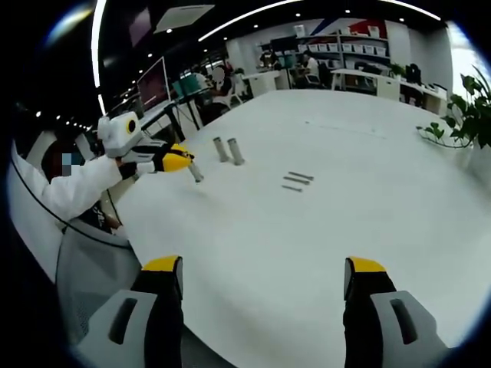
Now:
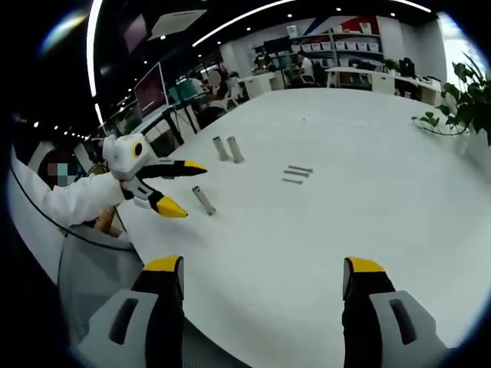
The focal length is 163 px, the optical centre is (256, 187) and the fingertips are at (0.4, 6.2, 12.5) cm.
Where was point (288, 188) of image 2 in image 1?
[288, 194]
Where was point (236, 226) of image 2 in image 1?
[234, 230]
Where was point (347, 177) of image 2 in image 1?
[349, 186]
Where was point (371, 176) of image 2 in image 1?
[373, 186]
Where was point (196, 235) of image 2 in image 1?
[194, 235]
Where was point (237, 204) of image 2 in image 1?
[236, 207]
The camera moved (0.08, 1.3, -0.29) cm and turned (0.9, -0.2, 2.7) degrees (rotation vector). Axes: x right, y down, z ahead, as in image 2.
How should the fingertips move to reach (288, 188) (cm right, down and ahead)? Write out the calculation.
Same point in image 1: (288, 194)
Lens distortion: small
With the camera's turn undone = (288, 194) rotated by (-0.9, 0.2, -2.7) degrees = (289, 195)
Shift in y = 195 - 188 = 7 px, too small to triangulate
Estimated depth ≈ 28.8 cm
Right of the camera = (x - centre x) · depth / focal length = (288 - 256) · 28.8 / 163 = 5.7 cm
Down from the camera = (y - centre y) · depth / focal length = (188 - 187) · 28.8 / 163 = 0.2 cm
From the fingertips = (right, down, depth) - fingertips = (5.7, 0.2, 28.8) - (0.4, 6.2, 12.5) = (5.3, -6.0, 16.3) cm
Would the fingertips close on that exact spot? no
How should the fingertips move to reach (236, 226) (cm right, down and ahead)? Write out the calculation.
Same point in image 1: (234, 230)
Lens distortion: small
With the camera's turn undone = (234, 230) rotated by (-0.9, 0.2, -2.7) degrees = (237, 234)
Shift in y = 234 - 226 = 8 px, too small to triangulate
Estimated depth ≈ 25.6 cm
Right of the camera ≈ -3.1 cm
Down from the camera ≈ 6.3 cm
From the fingertips = (right, down, depth) - fingertips = (-3.1, 6.3, 25.6) - (0.4, 6.2, 12.5) = (-3.5, 0.1, 13.1) cm
Would the fingertips close on that exact spot? no
